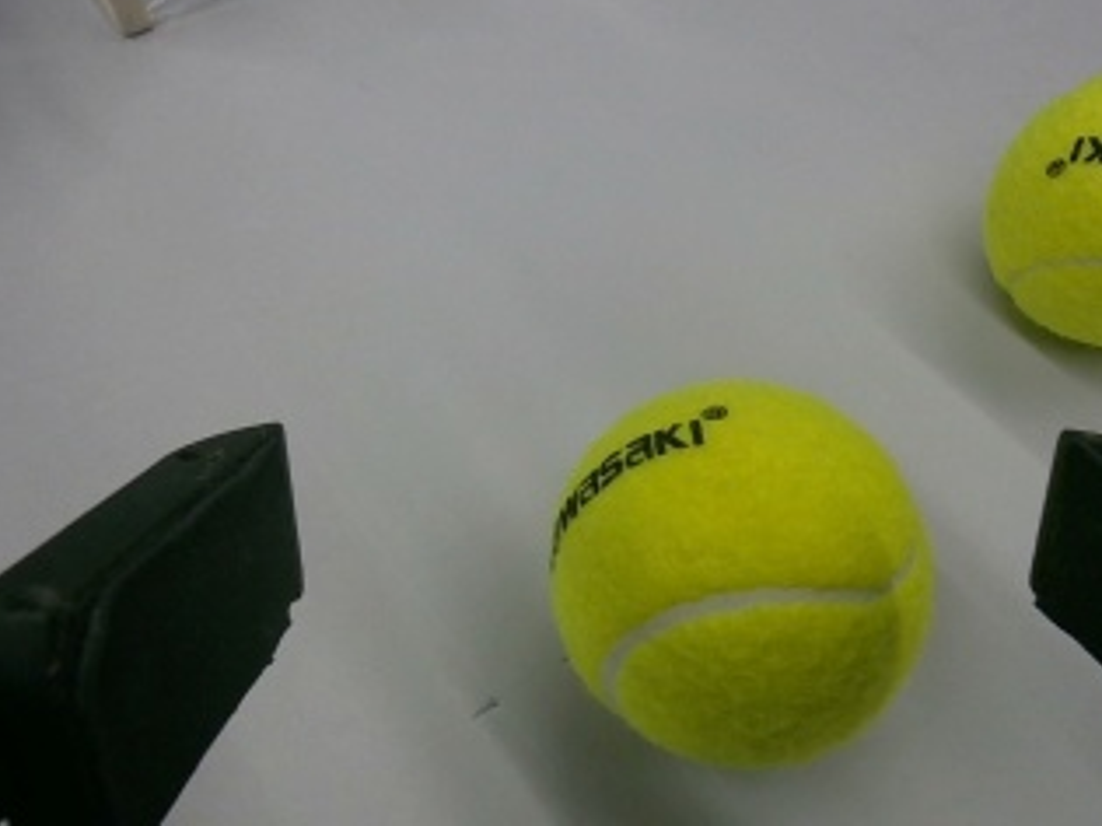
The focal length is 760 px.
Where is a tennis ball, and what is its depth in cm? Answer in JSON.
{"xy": [743, 554], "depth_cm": 10.8}
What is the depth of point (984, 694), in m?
0.159
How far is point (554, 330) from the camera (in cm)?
20.5
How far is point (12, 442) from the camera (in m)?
0.187
